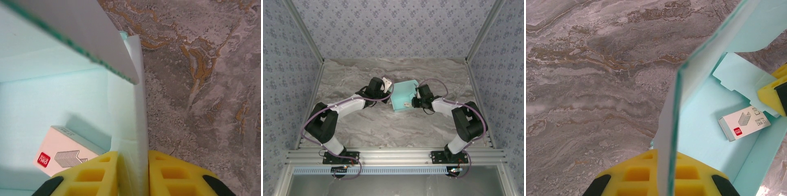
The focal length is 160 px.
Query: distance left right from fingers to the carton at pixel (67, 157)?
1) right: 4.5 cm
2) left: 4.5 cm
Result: 2) left: 4.5 cm
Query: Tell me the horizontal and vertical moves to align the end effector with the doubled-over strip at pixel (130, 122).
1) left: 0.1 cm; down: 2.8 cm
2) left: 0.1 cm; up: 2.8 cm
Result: 2) left: 0.1 cm; up: 2.8 cm
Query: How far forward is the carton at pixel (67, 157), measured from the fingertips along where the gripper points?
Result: 1.2 cm
